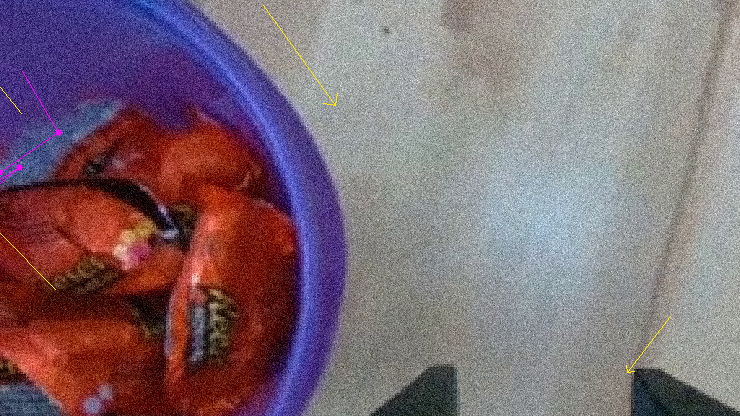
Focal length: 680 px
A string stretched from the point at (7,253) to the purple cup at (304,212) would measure 11.1 cm.
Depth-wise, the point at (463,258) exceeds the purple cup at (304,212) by 11.4 cm.
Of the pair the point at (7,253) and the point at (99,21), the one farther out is the point at (7,253).
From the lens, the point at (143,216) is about 20.4 cm away.
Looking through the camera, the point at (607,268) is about 27.3 cm away.
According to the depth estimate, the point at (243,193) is 21.4 cm from the camera.
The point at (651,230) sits 27.5 cm from the camera.
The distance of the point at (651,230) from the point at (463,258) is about 8.2 cm.
